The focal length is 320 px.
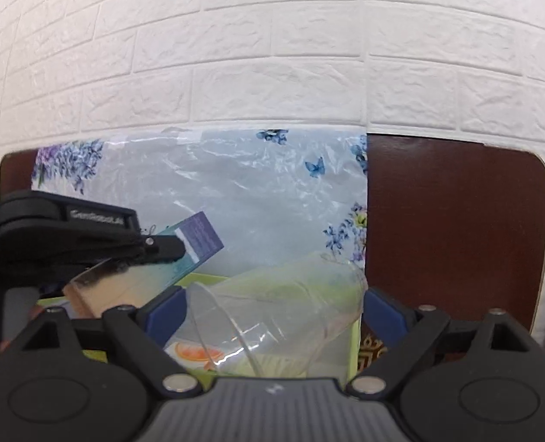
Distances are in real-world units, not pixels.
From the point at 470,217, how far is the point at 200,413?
312 millimetres

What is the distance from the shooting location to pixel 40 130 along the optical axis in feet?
1.42

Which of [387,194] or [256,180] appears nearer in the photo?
[387,194]

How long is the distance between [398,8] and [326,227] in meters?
0.27

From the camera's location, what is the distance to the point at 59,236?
0.13m

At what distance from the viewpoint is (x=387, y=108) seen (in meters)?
0.31

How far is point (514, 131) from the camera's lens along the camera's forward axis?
27.4cm

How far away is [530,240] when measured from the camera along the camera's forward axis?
259 millimetres

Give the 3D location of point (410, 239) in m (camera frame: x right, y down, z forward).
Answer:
(0.135, 0.018, 0.293)

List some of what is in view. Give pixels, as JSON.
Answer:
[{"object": "clear plastic cup", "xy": [277, 317]}]

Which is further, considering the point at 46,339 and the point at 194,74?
the point at 194,74

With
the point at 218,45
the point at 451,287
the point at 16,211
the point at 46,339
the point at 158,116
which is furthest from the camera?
the point at 158,116

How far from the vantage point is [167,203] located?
1.150ft

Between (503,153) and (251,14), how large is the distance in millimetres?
326

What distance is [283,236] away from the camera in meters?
0.32

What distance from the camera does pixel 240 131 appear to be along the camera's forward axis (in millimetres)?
329

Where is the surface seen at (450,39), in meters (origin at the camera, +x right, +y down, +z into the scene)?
(0.202, -0.204, 0.279)

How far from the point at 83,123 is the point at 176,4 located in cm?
22.0
